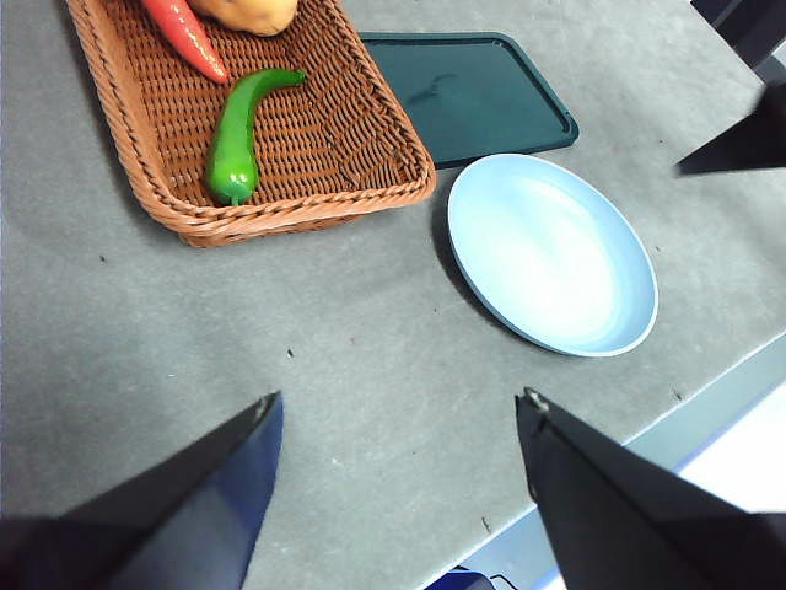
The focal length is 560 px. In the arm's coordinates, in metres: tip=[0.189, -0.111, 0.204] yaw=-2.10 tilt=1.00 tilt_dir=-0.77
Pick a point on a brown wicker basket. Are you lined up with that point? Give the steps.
Brown wicker basket: at (342, 154)
Where the gripper would land if lowered straight down: (267, 556)
Gap right in the picture ≈ 0.015 m
Gap up in the picture ≈ 0.281 m
Picture right, in the arm's axes = (cos(yaw), sin(yaw)) = (cos(-2.10), sin(-2.10)) = (-0.505, -0.863)
Picture up, in the arm's axes = (-sin(yaw), cos(yaw)) = (0.863, -0.505)
Move = gap right × picture right + gap up × picture up = 0.015 × (-0.505, -0.863) + 0.281 × (0.863, -0.505) = (0.235, -0.155) m
Target = tip + move = (0.189, -0.111) + (0.235, -0.155) = (0.424, -0.266) m
Length of the move = √(0.235² + (-0.155)²) = 0.282 m
Lined up (within 0.02 m)? 0.282 ≥ 0.02, so no
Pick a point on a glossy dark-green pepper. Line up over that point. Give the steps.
Glossy dark-green pepper: at (233, 172)
Where the gripper would land if lowered straight down: (267, 556)
Gap right in the picture ≈ -0.057 m
Gap up in the picture ≈ 0.204 m
Picture right, in the arm's axes = (cos(yaw), sin(yaw)) = (cos(-2.10), sin(-2.10)) = (-0.505, -0.863)
Picture up, in the arm's axes = (-sin(yaw), cos(yaw)) = (0.863, -0.505)
Move = gap right × picture right + gap up × picture up = -0.057 × (-0.505, -0.863) + 0.204 × (0.863, -0.505) = (0.205, -0.054) m
Target = tip + move = (0.189, -0.111) + (0.205, -0.054) = (0.394, -0.165) m
Length of the move = √(0.205² + (-0.054)²) = 0.212 m
Lined up before moving (within 0.02 m)? 0.212 ≥ 0.02, so no
